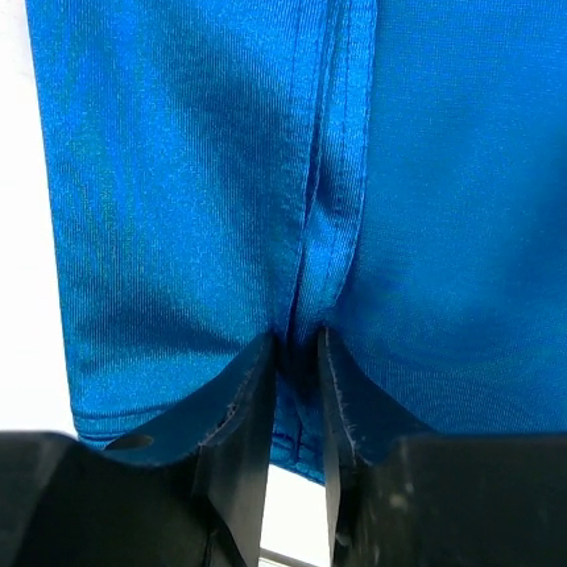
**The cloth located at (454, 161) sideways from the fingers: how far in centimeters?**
Probably 4.0 cm to the right.

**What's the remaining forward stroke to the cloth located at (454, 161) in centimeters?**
2.3 cm ahead.

